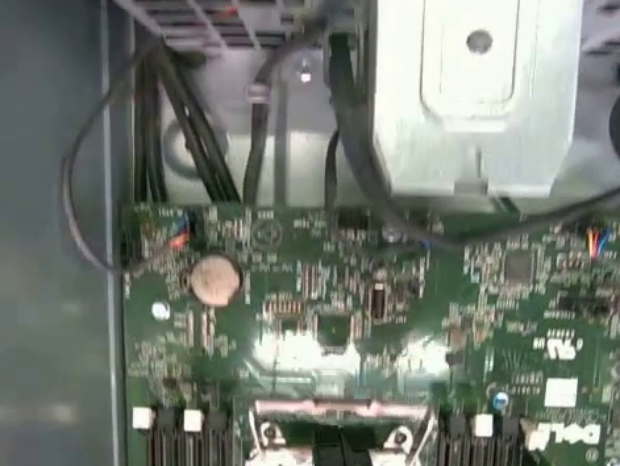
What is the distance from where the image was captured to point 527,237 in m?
0.21

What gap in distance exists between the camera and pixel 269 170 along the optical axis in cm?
22.8

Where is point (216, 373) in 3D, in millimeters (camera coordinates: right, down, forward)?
(-40, 61, 223)

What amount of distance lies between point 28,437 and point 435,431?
0.16m

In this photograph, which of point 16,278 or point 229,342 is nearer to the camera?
point 16,278

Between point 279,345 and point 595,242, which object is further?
point 279,345

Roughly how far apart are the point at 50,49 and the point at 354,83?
9.8 cm

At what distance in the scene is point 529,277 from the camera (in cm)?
21.5

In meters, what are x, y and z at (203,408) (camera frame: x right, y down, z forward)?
(-0.046, 0.076, 0.224)

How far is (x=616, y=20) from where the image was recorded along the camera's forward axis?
16.3 centimetres

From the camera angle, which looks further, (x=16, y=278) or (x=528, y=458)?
(x=528, y=458)

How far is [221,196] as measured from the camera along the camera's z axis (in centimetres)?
22.5

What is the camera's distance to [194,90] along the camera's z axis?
227mm

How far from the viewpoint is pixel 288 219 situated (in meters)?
0.22

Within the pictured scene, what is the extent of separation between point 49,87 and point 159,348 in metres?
0.11

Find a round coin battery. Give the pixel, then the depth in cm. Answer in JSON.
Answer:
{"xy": [213, 278], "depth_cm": 21.3}

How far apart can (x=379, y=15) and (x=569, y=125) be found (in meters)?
0.05

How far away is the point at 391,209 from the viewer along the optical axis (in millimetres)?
152
